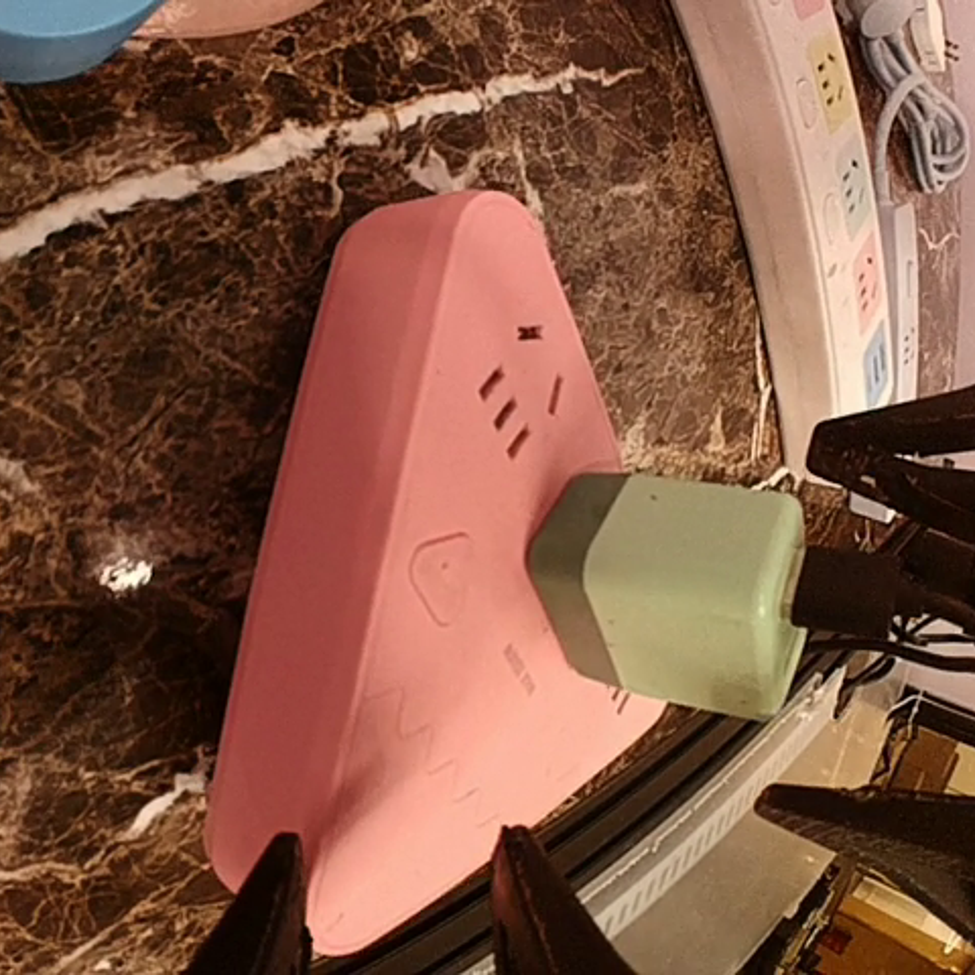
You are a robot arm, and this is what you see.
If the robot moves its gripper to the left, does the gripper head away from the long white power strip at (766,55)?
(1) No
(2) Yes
2
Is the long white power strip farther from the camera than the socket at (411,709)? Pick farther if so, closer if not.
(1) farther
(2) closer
1
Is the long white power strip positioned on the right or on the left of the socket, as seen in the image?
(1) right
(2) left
1
